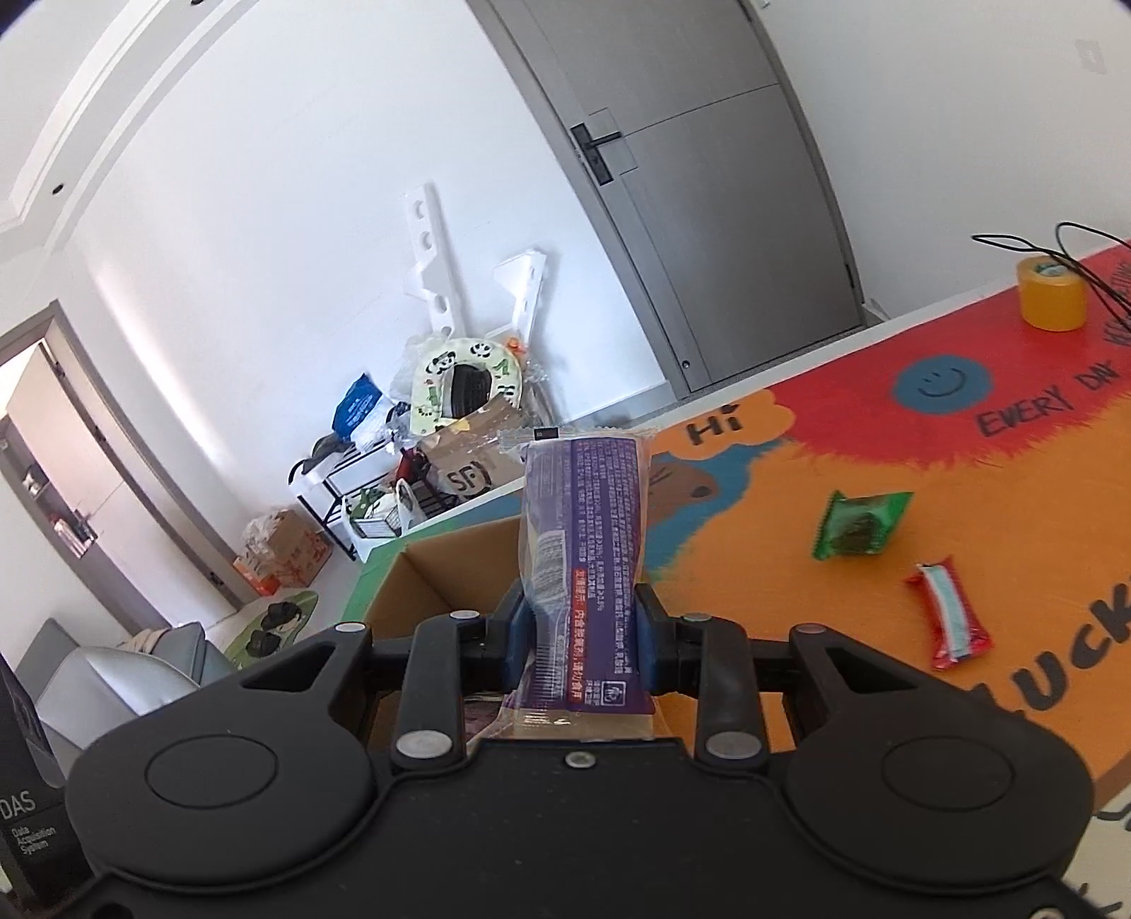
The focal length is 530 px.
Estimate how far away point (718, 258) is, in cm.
175.5
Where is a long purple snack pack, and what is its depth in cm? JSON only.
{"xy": [583, 522], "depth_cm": 14.2}
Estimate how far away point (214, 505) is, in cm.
232.1
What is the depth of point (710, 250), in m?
1.740
